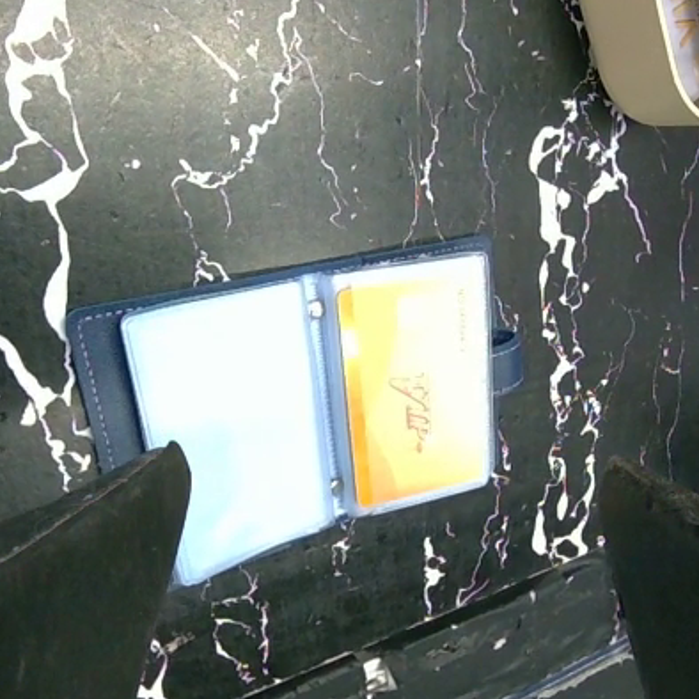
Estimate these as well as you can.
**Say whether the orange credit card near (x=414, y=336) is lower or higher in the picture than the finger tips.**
The orange credit card near (x=414, y=336) is higher in the picture.

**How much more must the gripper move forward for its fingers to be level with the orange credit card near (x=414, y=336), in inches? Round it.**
That'd be 4 in.

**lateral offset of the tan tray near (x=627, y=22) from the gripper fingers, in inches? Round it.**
Maybe 3 in right.

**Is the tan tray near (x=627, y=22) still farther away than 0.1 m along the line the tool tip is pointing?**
Yep

